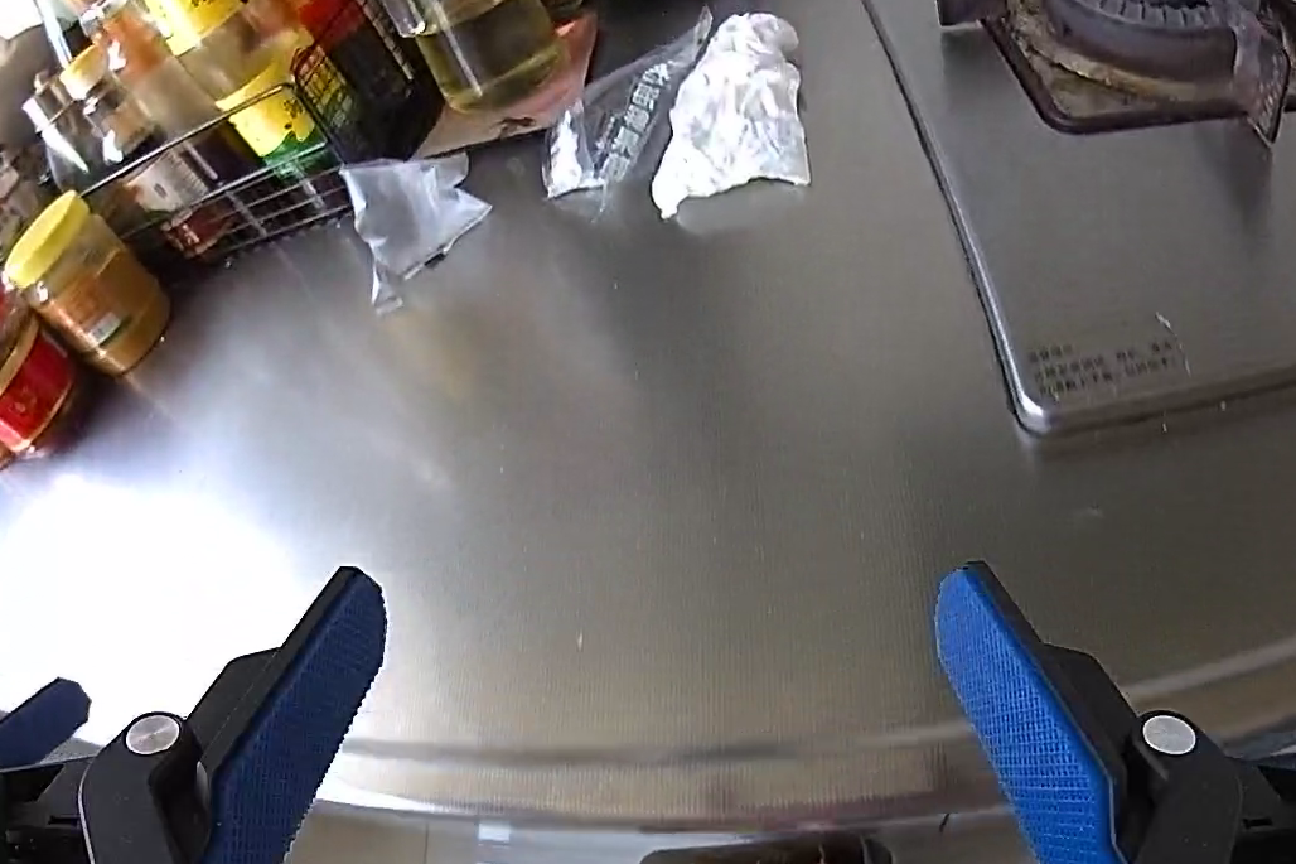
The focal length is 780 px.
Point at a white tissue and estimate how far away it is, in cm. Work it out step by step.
Pixel: (735, 125)
Edge pixels: (670, 119), (797, 108)
Apparent size = √((797 - 670)² + (119 - 108)²) = 127 px
Physical size ≈ 5.9 cm
Depth = focal length × physical size / apparent size = 780 × 5.9 / 127 = 36.2 cm
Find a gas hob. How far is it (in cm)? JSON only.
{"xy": [1226, 159], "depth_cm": 23.8}
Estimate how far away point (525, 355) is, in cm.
30.8
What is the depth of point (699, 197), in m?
0.332
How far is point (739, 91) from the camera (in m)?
0.345
